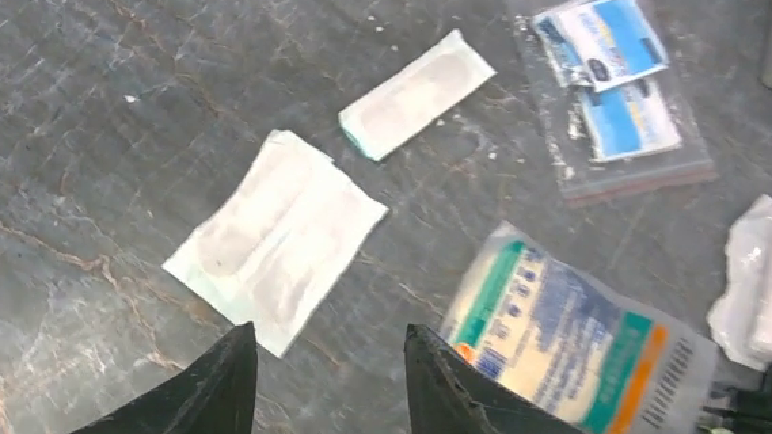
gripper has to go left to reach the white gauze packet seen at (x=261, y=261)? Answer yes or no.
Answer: Yes.
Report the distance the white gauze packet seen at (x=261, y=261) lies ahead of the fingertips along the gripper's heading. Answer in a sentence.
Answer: Moving straight along its axis, the tool tip reaches the level of the white gauze packet seen at (x=261, y=261) after 3.3in.
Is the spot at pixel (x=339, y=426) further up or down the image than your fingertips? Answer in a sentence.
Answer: In the image, the spot at pixel (x=339, y=426) appears further down.
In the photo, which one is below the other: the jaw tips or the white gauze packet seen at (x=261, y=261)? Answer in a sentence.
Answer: In the photo, the jaw tips are below the white gauze packet seen at (x=261, y=261).
